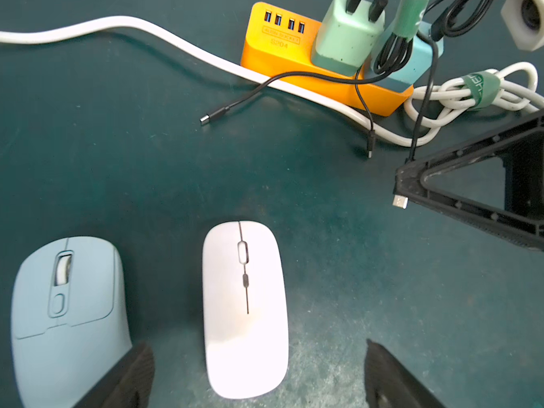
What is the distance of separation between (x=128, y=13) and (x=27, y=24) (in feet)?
0.263

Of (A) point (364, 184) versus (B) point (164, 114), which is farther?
(A) point (364, 184)

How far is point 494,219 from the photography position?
0.131 metres

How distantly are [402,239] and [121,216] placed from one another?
235 millimetres

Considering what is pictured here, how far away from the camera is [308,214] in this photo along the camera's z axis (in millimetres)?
232

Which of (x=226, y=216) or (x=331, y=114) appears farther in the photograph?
(x=331, y=114)

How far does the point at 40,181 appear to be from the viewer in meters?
0.187

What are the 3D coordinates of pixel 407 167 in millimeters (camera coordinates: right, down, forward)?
(76, -19, 158)

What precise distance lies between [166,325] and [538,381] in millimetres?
312

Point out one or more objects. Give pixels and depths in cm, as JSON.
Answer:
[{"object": "flat white mouse", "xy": [245, 307], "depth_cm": 17.8}]

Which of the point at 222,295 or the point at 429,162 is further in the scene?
the point at 222,295

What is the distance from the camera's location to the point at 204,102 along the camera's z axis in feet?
0.772

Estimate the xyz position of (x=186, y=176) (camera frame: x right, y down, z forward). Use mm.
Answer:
(-69, -21, 215)

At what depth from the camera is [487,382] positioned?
23.1cm

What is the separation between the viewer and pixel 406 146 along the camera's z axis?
0.270 meters

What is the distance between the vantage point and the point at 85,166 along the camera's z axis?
198 mm

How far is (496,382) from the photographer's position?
233 mm

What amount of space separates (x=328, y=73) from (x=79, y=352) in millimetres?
256
